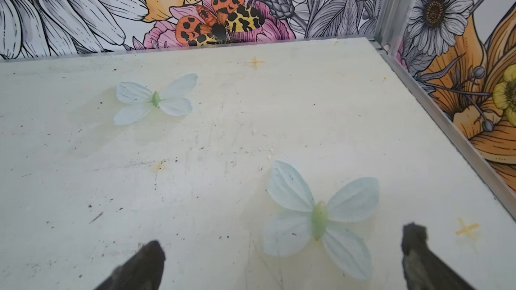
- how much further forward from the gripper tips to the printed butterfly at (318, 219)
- 8.4 centimeters
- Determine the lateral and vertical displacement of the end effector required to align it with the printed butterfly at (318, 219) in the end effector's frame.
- right by 3.2 centimeters, down by 8.0 centimeters
